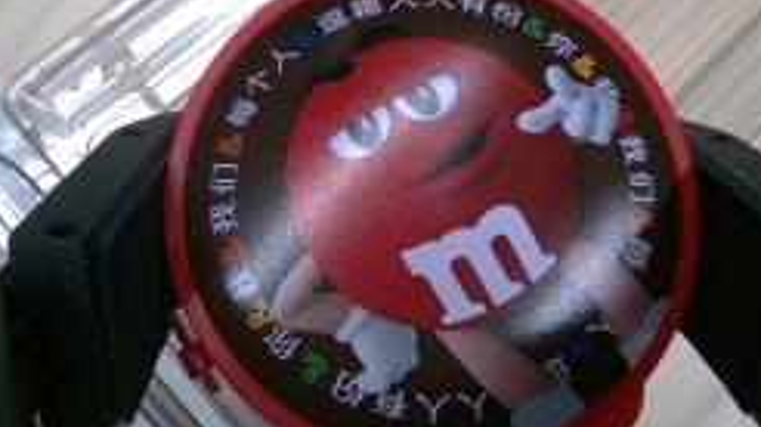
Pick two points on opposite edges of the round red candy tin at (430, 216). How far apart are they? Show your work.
True span: about 5.6 cm
Edge pixels: (168, 216), (694, 216)
Span in the image = 694 - 168 = 526 px
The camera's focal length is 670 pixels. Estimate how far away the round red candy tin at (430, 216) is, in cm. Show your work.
Depth = focal length * true span / span in the image = 670 * 5.6 / 526 = 7.1 cm
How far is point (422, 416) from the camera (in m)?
0.065
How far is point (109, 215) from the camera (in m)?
0.071
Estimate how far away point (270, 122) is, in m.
0.071
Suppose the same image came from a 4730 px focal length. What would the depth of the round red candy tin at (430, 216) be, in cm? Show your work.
Depth = focal length * true span / span in the image = 4730 * 5.6 / 526 = 50.4 cm
